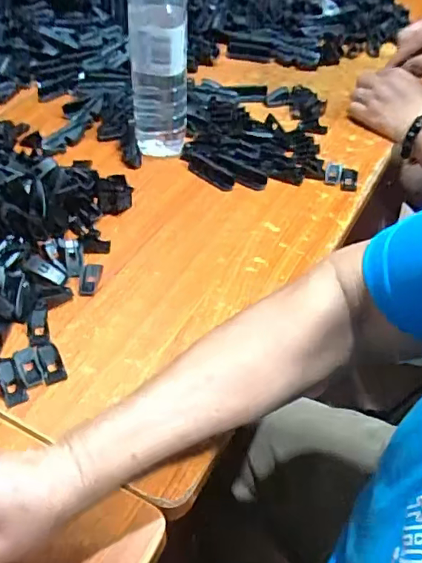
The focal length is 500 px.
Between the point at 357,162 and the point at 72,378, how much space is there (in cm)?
47.2

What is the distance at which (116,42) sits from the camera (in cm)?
85.2

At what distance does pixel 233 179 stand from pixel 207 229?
9.3 cm

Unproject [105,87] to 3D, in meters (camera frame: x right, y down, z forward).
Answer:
(-0.157, -0.283, 0.780)

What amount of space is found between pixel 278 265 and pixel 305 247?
0.046 metres

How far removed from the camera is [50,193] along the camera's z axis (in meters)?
0.554

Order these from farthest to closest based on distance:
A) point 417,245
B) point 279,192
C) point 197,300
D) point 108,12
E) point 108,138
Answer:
point 108,12 > point 108,138 > point 279,192 > point 197,300 > point 417,245

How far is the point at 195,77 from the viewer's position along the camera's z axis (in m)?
0.825

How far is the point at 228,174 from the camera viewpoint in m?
0.632

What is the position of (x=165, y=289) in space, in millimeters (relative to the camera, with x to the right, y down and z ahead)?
(-46, 9, 500)

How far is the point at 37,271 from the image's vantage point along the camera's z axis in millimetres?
495

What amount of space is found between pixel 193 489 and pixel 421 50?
80.8 centimetres

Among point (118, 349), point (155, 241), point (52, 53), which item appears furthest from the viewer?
point (52, 53)

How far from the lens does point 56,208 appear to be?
552 millimetres

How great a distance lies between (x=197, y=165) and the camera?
0.649 meters

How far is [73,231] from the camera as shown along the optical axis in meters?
0.552

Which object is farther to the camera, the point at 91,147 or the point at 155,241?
the point at 91,147

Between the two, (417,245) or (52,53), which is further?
(52,53)

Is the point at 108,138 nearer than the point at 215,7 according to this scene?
Yes

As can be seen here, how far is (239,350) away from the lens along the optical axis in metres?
0.327

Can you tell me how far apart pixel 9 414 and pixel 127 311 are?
14.2 centimetres

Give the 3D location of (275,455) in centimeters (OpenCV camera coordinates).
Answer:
(6.9, 18.6, 52.1)
